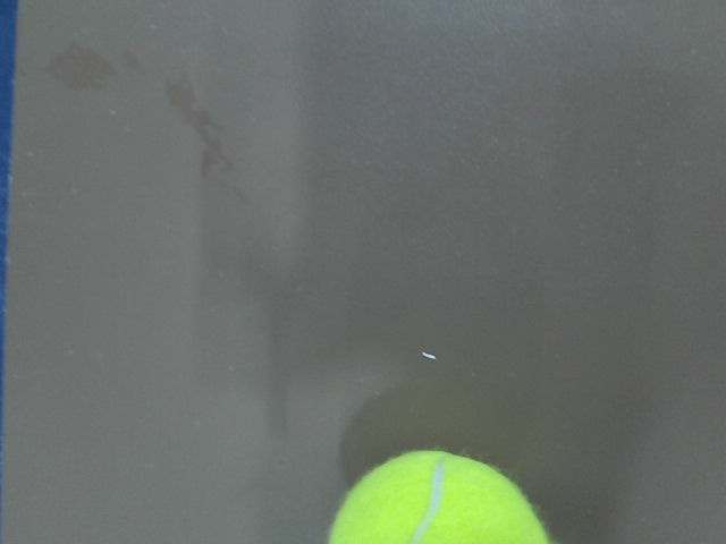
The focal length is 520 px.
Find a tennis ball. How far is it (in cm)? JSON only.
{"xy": [424, 498], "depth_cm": 15.3}
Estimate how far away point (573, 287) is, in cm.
18.7
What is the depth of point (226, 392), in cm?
20.6
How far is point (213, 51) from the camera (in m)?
0.19
